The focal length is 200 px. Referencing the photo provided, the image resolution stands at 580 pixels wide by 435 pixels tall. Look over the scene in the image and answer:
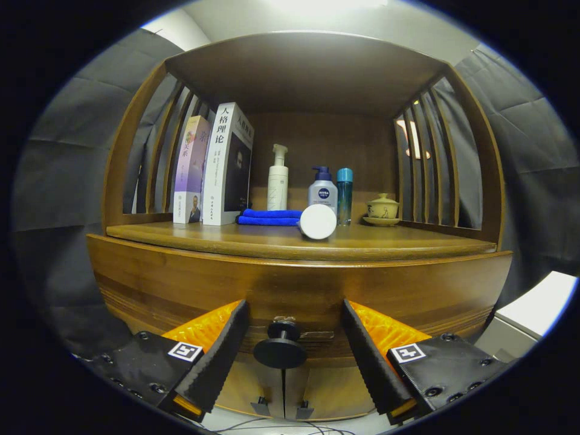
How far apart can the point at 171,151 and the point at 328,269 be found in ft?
1.281

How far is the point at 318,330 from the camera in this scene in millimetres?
141

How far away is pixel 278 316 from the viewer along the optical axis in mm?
143

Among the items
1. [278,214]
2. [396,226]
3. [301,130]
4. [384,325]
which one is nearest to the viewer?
[384,325]

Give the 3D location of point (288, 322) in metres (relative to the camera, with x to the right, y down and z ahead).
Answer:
(-0.002, 0.095, 0.136)

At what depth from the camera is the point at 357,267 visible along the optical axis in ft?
0.458

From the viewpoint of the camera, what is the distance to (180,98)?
0.315 metres

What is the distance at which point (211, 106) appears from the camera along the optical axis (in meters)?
0.447

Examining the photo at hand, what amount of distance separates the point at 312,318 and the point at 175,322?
14.2 centimetres

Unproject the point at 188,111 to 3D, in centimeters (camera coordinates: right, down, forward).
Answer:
(-24.8, -29.5, 36.5)

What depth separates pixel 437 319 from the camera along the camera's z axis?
0.443ft

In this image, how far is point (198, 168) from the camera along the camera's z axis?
34.6 cm

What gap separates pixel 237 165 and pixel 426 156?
408mm

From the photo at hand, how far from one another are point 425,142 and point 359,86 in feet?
0.705

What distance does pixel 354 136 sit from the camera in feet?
1.662

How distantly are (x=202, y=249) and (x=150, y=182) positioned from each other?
0.242 m

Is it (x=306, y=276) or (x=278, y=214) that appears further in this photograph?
(x=278, y=214)

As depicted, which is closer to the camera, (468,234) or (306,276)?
(306,276)

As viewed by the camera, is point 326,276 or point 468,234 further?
point 468,234

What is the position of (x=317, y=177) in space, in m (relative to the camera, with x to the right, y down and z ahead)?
(0.057, -0.096, 0.409)

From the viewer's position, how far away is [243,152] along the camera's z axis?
407 millimetres

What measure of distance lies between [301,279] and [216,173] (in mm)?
259

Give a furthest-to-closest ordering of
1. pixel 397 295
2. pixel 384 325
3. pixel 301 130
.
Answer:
pixel 301 130
pixel 397 295
pixel 384 325
